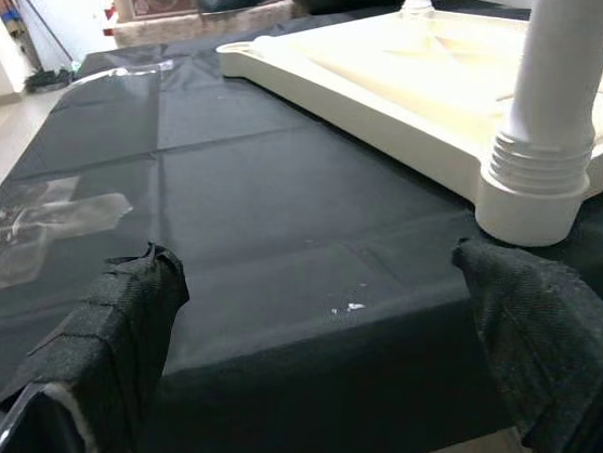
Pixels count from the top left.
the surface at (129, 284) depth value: 3.1 inches
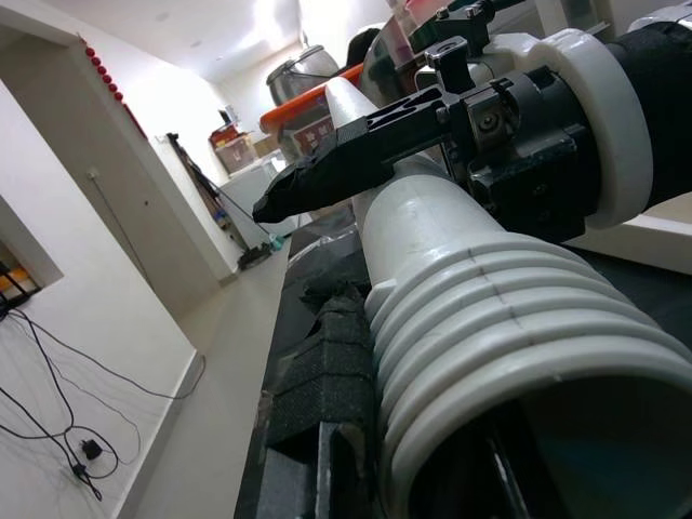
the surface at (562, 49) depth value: 4.6 inches
